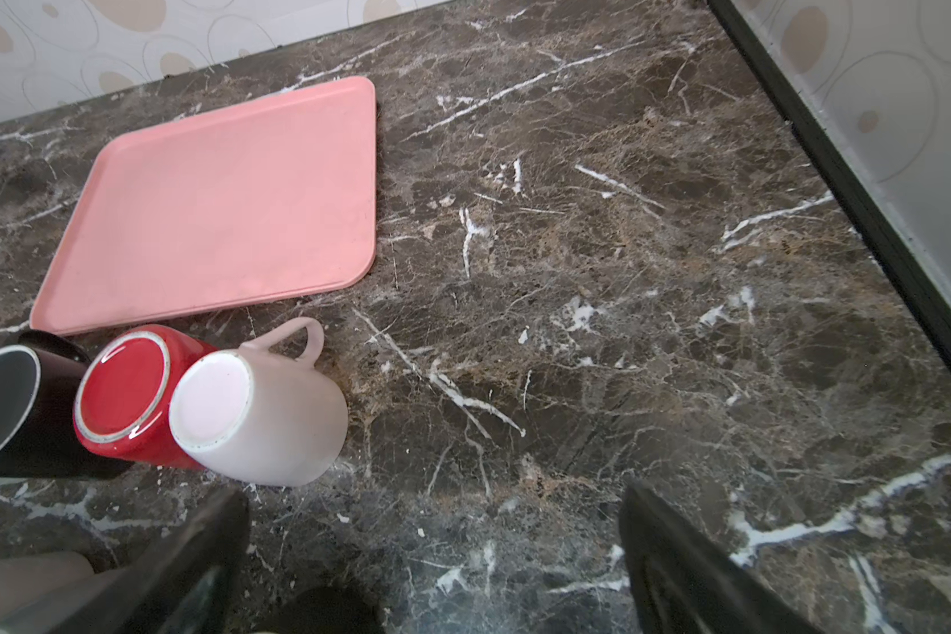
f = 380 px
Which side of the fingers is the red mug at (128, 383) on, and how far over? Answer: Looks like 20.5 cm left.
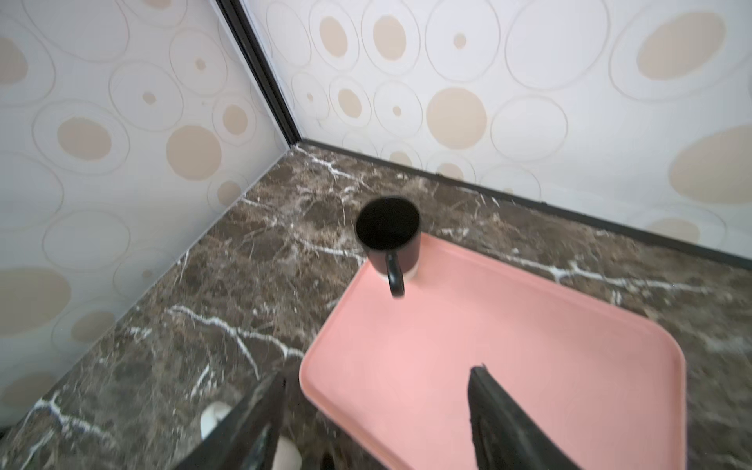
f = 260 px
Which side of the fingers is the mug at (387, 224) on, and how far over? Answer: Looks like 1.6 cm right.
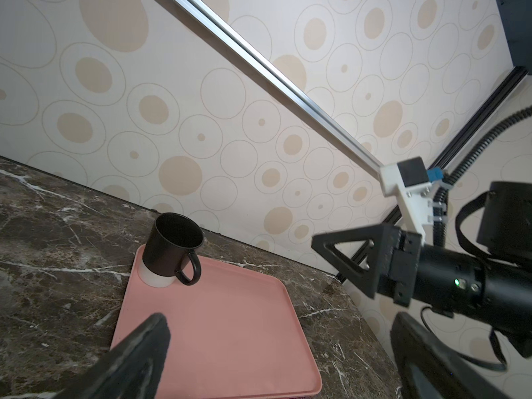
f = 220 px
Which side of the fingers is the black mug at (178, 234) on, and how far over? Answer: Looks like 19.4 cm left.
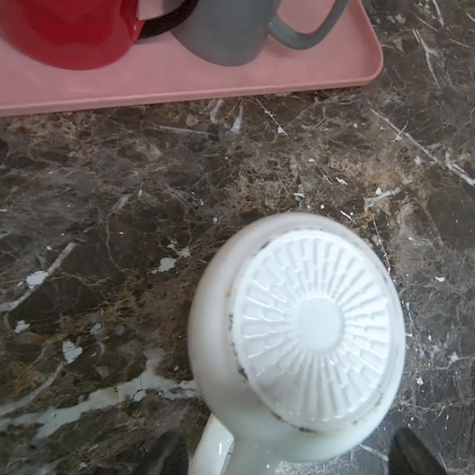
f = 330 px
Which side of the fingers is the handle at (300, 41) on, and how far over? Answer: Looks like 1.1 cm right.
